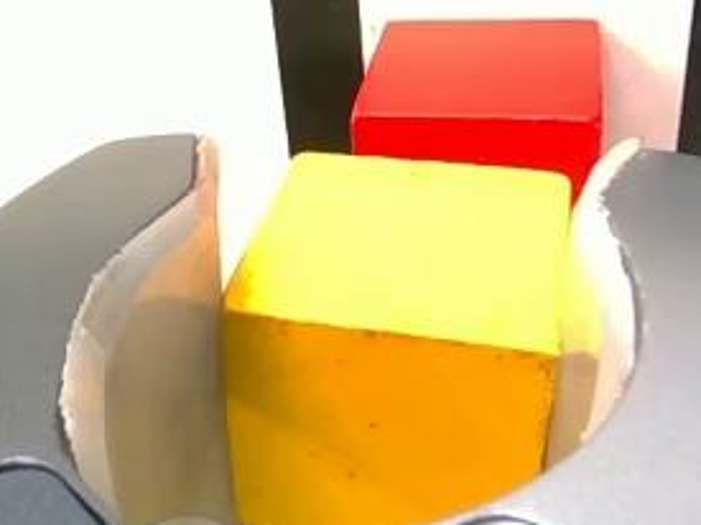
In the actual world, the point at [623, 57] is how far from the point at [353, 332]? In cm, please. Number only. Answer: 11.1
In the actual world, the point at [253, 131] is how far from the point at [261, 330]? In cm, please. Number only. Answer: 11.4
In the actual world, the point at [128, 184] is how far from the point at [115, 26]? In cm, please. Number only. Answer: 11.9
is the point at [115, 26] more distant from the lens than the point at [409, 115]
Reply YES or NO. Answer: YES
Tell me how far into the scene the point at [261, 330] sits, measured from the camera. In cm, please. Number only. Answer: 11.3
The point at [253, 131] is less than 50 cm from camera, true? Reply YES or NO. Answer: YES
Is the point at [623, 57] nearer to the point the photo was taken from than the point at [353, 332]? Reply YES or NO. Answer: NO
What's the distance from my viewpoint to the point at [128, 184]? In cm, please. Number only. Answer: 10.2
